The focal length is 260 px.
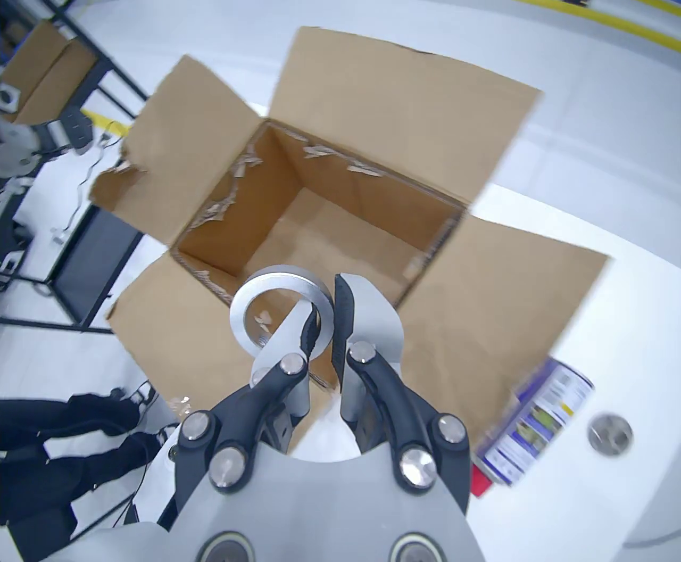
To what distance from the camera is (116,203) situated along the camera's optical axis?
0.328 meters

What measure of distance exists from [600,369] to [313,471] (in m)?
0.460

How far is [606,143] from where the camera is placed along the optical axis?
0.982 meters

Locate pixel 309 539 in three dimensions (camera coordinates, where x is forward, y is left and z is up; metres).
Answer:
(0.047, 0.006, -0.050)

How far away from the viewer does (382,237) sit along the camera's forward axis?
453mm

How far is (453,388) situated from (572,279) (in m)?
0.128

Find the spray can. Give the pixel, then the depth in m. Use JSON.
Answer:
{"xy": [538, 425], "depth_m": 0.286}

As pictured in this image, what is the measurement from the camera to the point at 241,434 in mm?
65

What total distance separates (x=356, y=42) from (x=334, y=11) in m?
1.850

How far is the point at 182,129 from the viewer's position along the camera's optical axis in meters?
0.340

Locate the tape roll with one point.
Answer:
(240, 319)

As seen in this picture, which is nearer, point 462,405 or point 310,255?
point 462,405

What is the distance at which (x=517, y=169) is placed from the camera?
41.01 inches

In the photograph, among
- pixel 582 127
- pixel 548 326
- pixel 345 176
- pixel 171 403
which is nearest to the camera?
pixel 548 326

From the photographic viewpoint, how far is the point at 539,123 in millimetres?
1076

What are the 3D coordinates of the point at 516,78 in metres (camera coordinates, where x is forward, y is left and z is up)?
(1.156, -0.840, 0.932)

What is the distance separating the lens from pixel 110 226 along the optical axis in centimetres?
90.9

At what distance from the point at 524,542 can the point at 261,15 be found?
266.2 centimetres

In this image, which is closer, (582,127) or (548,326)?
(548,326)
